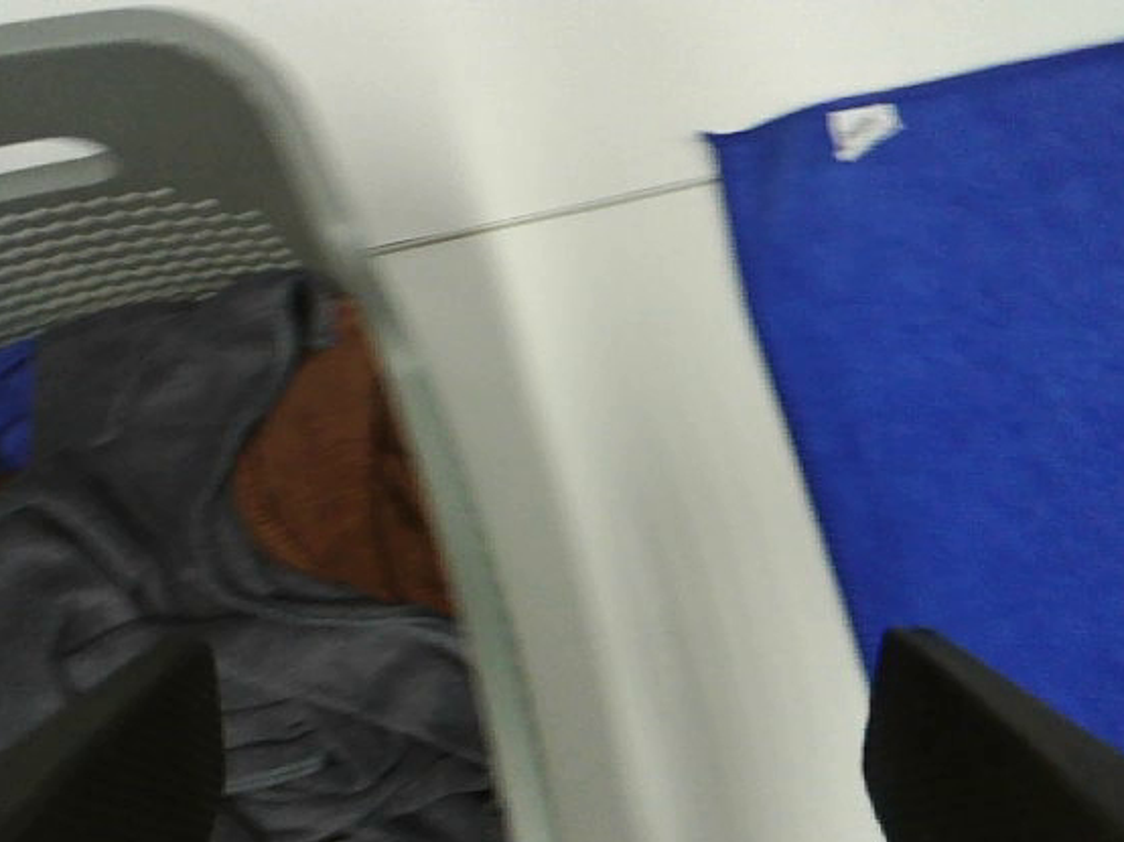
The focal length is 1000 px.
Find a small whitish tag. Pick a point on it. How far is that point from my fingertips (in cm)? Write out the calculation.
Where the fingertips would meet: at (541, 705), depth ≈ 12.1 cm
Small whitish tag: at (863, 126), depth ≈ 44.3 cm
Forward = object depth - fingertip depth = 44.3 - 12.1 = 32.2 cm
Right of the fingertips ≈ 14.1 cm
Down from the fingertips ≈ -17.1 cm
Distance = sqrt(forward^2 + right^2 + down^2) = sqrt(32.2^2 + 14.1^2 + (-17.1)^2) = 39.1 cm
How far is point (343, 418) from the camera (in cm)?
37.1
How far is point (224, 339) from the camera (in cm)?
38.5
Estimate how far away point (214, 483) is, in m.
0.374
